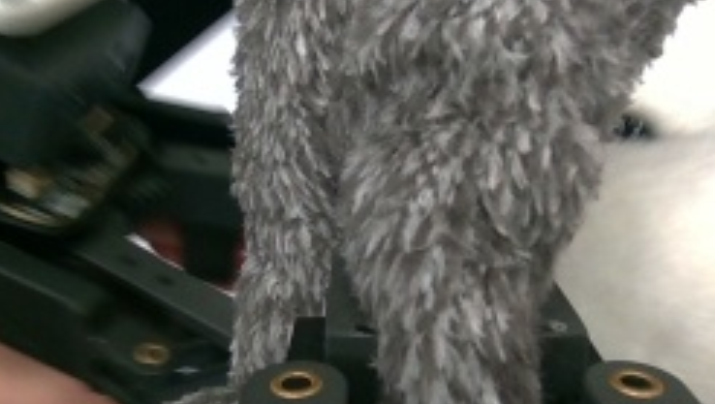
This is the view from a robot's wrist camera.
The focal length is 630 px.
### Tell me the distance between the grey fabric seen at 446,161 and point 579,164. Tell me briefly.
Around 0.6 in.

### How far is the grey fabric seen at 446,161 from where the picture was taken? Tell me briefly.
Around 3.0 in.

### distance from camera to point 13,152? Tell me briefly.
Maybe 5.4 in.

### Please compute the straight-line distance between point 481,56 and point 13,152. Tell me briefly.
4.2 in or so.

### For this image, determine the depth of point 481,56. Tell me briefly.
Looks like 2.9 in.

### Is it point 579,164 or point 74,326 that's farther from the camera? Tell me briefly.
The farther one is point 74,326.

